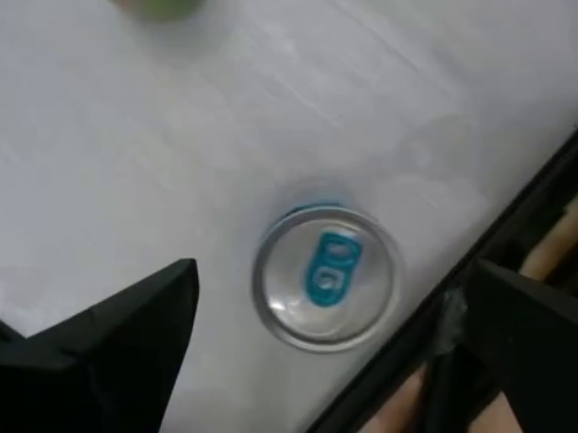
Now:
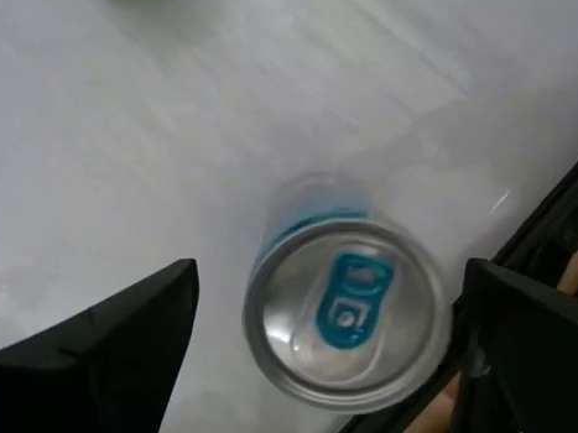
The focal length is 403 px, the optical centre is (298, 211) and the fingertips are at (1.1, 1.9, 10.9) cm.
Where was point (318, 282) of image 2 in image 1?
[306, 256]
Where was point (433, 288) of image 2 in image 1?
[393, 260]
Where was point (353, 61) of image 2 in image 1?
[351, 81]
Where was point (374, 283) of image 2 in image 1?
[348, 256]
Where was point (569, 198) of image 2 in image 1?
[527, 205]
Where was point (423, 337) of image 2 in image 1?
[387, 295]
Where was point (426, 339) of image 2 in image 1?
[389, 297]
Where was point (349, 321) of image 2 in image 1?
[329, 284]
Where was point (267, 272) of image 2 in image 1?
[268, 247]
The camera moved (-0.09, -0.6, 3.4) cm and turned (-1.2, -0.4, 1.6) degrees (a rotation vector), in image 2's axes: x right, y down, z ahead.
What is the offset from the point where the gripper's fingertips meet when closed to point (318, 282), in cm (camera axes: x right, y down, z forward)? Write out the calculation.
In image 1: (306, 256)
Lens distortion: small
With the camera's turn undone = (306, 256) rotated by (1.2, 0.4, -1.6) degrees = (310, 247)
Disparity in y = 247 − 282 = -35 px
Pixels from centre = 247 − 211 = 36 px
Depth = (focal length × move down − pixels from centre × move ahead) ÷ disparity = (403 × (-0.6) − 36 × 3.4) ÷ (-35) = (-241.8 − 122.4) ÷ (-35) = -364.2 ÷ (-35) = 10.4 cm
Right of the camera = (x − centre x) × depth ÷ focal length = (318 − 298) × 10.4 ÷ 403 = 0.5 cm
Down from the camera = (y − centre y) × depth ÷ focal length = (282 − 211) × 10.4 ÷ 403 = 1.8 cm
From the fingertips = (right, down, depth) − fingertips = (0.5, 1.8, 10.4) − (1.1, 1.9, 10.9) = (-0.6, -0.1, -0.5) cm
If I closed now, would that point be between the fingertips? yes
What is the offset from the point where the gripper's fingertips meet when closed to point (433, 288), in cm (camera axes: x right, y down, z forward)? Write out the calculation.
In image 1: (393, 260)
Lens distortion: small
With the camera's turn undone = (393, 260) rotated by (1.2, 0.4, -1.6) degrees = (397, 249)
Disparity in y = 249 − 288 = -39 px
Pixels from centre = 249 − 211 = 38 px
Depth = (focal length × move down − pixels from centre × move ahead) ÷ disparity = (403 × (-0.6) − 38 × 3.4) ÷ (-39) = (-241.8 − 129.2) ÷ (-39) = -371 ÷ (-39) = 9.5 cm
Right of the camera = (x − centre x) × depth ÷ focal length = (433 − 298) × 9.5 ÷ 403 = 3.2 cm
Down from the camera = (y − centre y) × depth ÷ focal length = (288 − 211) × 9.5 ÷ 403 = 1.8 cm
From the fingertips = (right, down, depth) − fingertips = (3.2, 1.8, 9.5) − (1.1, 1.9, 10.9) = (2.1, -0.1, -1.4) cm
If I closed now, would that point be between the fingertips? maybe
